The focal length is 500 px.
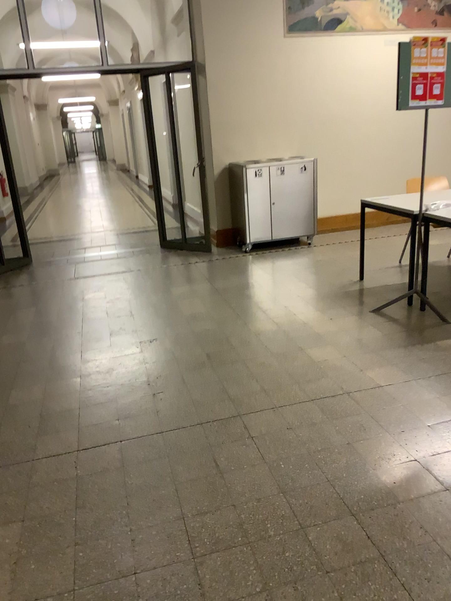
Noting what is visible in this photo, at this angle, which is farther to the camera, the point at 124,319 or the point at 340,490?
the point at 124,319

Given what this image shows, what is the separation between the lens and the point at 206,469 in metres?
2.15

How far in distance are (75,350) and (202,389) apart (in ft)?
3.69

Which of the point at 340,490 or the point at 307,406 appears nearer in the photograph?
the point at 340,490

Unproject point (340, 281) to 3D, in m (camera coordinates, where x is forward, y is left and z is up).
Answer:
(4.48, -1.04, 0.11)

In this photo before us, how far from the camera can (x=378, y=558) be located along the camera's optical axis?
165 cm

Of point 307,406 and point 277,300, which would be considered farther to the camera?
point 277,300

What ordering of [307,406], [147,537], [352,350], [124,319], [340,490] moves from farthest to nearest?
[124,319] → [352,350] → [307,406] → [340,490] → [147,537]

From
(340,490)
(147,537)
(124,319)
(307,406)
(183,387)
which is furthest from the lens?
(124,319)

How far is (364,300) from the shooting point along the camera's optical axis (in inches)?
157

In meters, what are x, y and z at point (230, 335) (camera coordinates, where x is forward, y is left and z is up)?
(3.52, -0.04, -0.29)

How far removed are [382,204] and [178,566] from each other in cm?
307

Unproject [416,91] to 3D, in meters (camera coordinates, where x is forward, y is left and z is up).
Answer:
(3.30, -1.26, 1.33)

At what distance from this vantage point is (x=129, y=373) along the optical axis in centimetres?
308

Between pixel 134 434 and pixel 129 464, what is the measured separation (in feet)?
0.80

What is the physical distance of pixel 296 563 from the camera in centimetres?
166

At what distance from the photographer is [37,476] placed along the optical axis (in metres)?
2.19

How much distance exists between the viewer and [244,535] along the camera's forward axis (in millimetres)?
1785

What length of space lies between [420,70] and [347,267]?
6.70 feet

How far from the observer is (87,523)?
190 cm

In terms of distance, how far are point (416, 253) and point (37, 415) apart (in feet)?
8.88

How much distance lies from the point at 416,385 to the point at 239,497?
4.06 ft

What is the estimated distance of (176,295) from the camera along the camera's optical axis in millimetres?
4441
